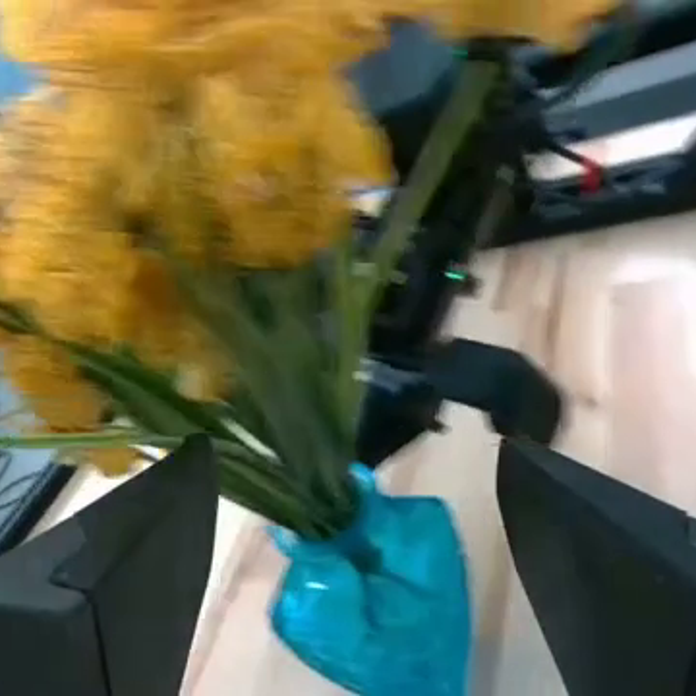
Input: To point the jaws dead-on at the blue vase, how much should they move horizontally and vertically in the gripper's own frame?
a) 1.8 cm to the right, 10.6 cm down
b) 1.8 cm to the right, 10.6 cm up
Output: a
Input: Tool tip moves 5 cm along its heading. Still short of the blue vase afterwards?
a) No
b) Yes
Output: b
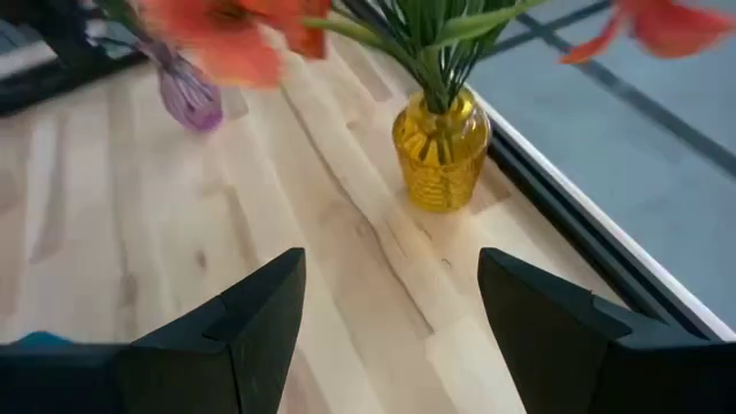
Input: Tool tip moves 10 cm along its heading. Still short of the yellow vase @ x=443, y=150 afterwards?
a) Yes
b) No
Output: a
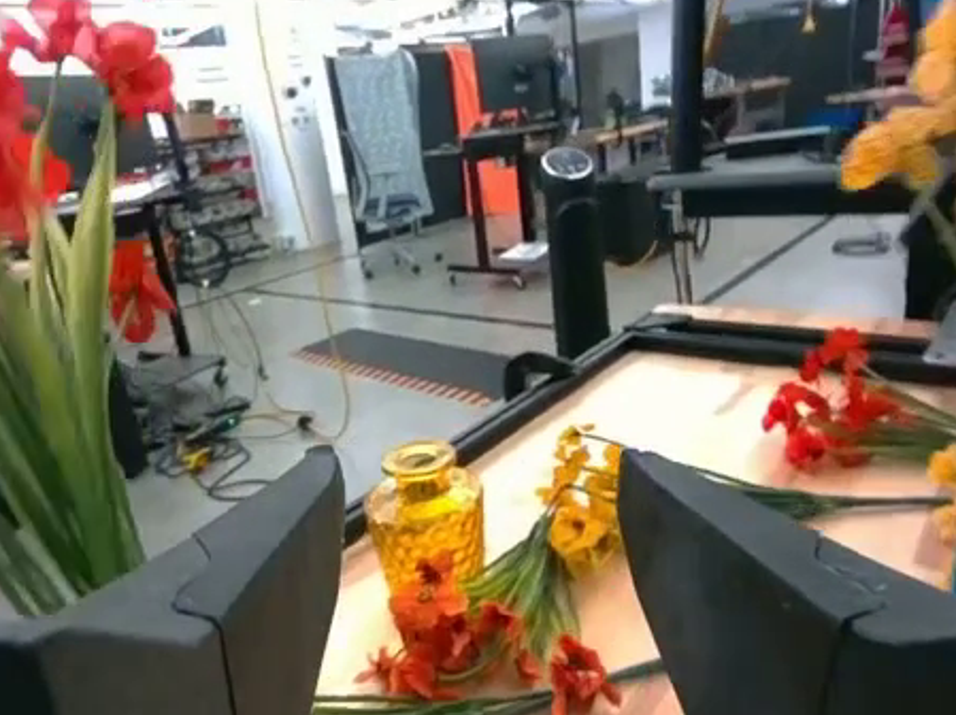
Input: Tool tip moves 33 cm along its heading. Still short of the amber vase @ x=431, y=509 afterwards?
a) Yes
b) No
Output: b
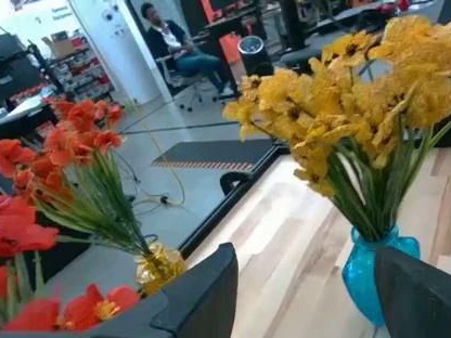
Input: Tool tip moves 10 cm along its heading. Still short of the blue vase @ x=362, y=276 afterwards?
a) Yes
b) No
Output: a
